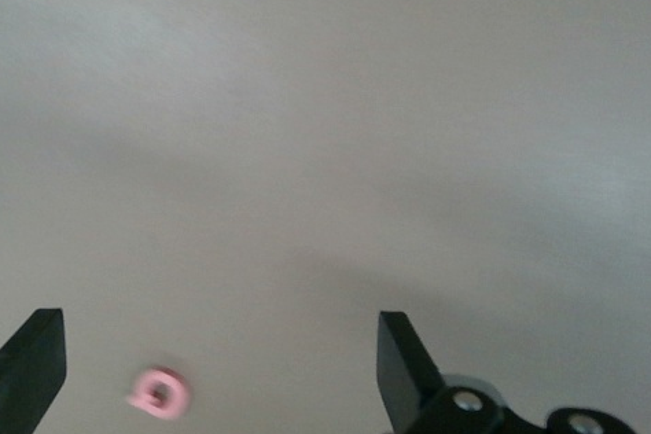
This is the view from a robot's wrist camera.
(1) Tell me how wide the pink letter is. Report lengths in cm.
Solution: Looks like 4 cm.
